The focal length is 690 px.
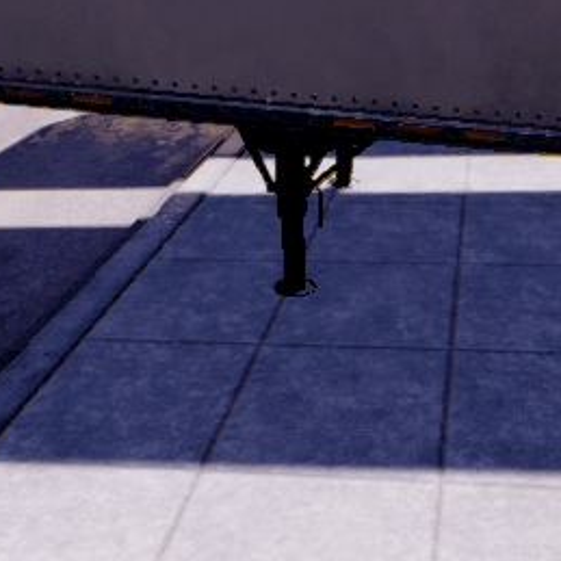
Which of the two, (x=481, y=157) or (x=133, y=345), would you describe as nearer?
(x=133, y=345)

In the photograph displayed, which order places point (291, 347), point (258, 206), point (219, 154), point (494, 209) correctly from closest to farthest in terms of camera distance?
point (291, 347) → point (494, 209) → point (258, 206) → point (219, 154)

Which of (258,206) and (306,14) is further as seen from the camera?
(258,206)

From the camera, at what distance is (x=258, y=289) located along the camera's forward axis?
5.40 m

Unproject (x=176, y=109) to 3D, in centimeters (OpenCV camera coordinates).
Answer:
(-58, -97, 470)

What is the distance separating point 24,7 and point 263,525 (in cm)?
331

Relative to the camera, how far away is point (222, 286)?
550cm

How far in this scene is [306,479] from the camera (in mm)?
3421

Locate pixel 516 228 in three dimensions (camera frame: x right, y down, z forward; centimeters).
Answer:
(201, -42, 587)

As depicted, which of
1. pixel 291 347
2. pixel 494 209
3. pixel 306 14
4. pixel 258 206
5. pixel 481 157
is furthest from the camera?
pixel 481 157

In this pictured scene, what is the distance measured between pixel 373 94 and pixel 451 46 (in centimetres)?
51

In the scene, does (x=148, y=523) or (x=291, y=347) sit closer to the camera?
(x=148, y=523)

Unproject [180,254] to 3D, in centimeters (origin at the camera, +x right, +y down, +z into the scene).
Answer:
(-78, -15, 611)

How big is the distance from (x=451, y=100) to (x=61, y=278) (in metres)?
3.86

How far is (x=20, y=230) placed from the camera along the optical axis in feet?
25.4

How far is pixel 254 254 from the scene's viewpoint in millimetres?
5961

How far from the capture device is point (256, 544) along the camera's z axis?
10.1 ft

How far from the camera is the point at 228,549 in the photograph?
121 inches

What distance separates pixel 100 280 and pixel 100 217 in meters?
2.20

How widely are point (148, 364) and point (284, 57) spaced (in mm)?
2010

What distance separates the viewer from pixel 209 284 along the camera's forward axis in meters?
5.55

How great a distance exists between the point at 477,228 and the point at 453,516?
341 centimetres

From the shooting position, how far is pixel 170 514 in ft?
10.9
